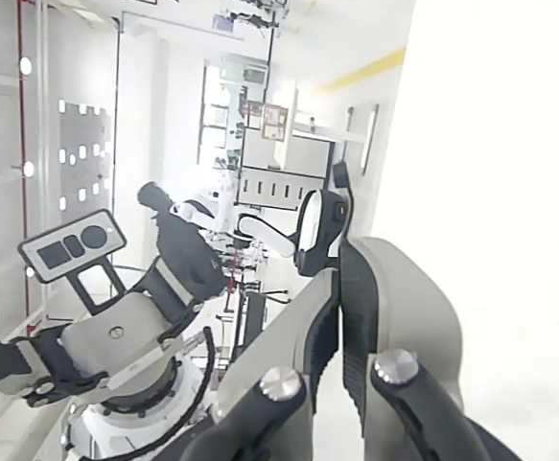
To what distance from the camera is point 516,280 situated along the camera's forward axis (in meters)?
0.342

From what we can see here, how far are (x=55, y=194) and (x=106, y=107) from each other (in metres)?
1.519

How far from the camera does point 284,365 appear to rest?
0.093 metres

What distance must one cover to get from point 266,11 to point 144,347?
21.413ft

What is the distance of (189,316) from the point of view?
0.966 ft

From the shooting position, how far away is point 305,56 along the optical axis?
5362 mm

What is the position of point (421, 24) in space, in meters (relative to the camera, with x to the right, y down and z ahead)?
(0.215, -0.301, 0.629)

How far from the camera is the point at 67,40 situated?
6861 millimetres

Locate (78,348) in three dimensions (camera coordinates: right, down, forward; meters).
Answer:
(-0.121, 0.074, 0.278)

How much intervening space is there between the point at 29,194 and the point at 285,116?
5.458 m

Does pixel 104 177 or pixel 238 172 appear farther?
pixel 104 177

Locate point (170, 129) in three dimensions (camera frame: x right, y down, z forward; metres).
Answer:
(-1.577, -1.483, 6.926)

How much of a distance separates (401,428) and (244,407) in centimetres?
3.1

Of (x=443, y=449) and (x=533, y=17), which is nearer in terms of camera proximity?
(x=443, y=449)

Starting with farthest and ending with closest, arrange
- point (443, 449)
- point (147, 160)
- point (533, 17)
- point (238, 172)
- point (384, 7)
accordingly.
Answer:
1. point (147, 160)
2. point (238, 172)
3. point (384, 7)
4. point (533, 17)
5. point (443, 449)

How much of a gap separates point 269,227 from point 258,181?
28.30 inches

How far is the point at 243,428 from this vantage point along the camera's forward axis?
7.5 cm

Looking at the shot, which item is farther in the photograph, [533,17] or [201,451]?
[533,17]

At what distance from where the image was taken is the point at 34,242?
0.334m

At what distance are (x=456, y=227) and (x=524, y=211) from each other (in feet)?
0.361

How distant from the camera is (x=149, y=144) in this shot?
696.8cm

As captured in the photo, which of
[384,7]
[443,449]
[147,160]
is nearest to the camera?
[443,449]

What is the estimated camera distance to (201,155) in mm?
6805
